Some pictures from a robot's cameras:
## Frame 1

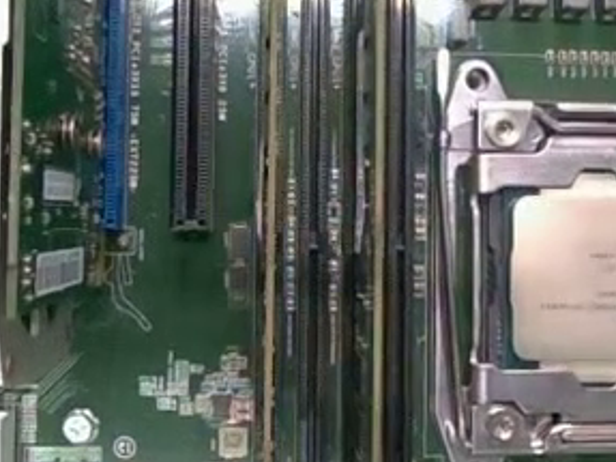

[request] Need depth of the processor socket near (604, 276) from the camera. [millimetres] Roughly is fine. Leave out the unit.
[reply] 199
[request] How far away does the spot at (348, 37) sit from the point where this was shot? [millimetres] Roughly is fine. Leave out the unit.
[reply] 202
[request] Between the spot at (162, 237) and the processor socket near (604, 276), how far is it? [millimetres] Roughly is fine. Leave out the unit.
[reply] 104
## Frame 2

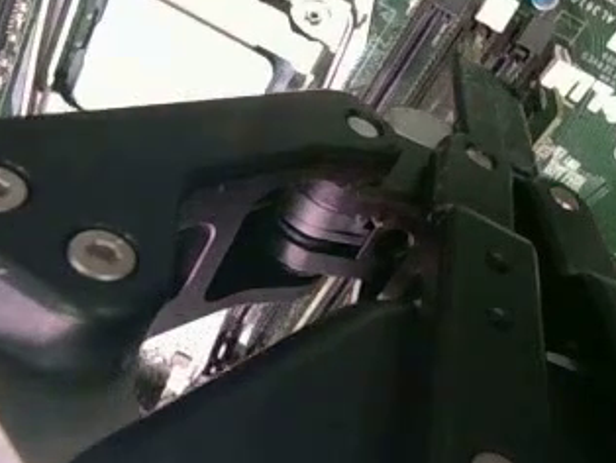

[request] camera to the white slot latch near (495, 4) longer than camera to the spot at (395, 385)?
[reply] yes
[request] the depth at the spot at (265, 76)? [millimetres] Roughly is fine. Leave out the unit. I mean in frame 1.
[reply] 201
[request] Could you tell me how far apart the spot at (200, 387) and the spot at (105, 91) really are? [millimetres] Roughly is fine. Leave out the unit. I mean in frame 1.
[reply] 72
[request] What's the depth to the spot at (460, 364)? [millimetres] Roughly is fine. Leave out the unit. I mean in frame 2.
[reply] 77
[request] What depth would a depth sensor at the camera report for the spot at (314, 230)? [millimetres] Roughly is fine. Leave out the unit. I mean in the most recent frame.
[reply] 117
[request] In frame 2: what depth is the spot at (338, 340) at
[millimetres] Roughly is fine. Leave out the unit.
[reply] 84
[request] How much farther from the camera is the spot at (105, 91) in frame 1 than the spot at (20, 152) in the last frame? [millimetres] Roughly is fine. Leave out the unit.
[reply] 109
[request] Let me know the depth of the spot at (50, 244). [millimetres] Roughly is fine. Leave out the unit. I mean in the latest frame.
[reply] 75
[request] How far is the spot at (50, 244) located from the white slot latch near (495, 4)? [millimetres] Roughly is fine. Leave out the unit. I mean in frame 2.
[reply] 117
